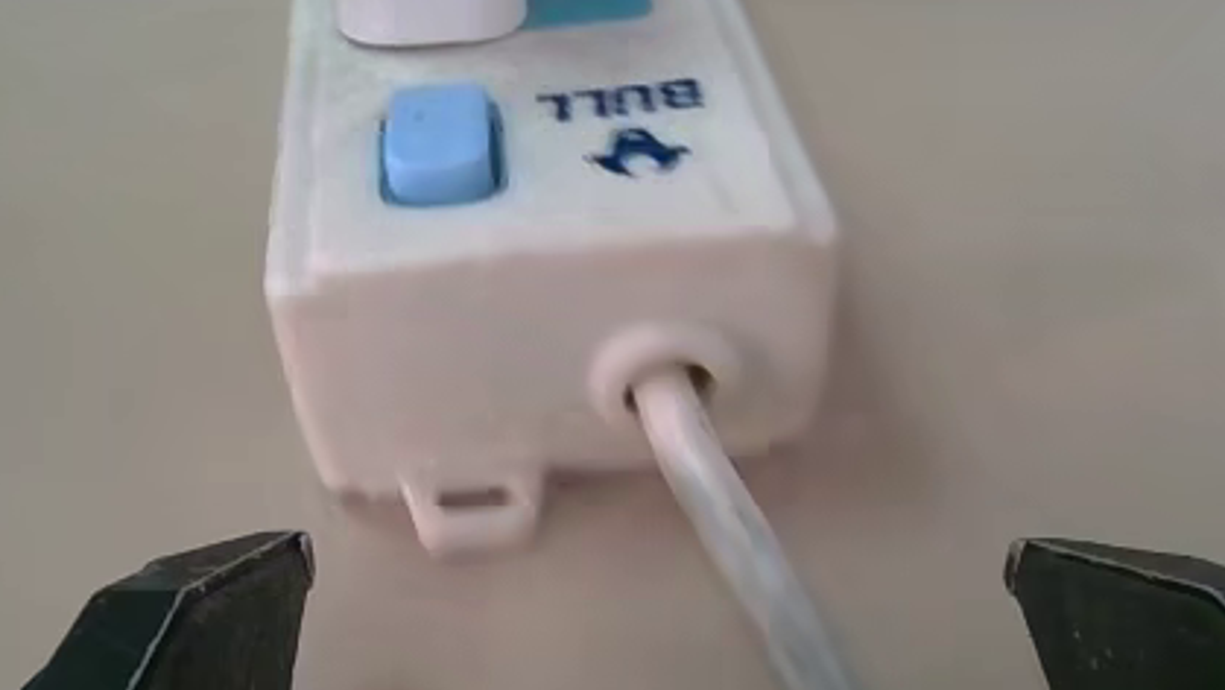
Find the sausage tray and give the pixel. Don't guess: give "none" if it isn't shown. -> none
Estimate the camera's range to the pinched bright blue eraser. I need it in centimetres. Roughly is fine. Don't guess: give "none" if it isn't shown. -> none
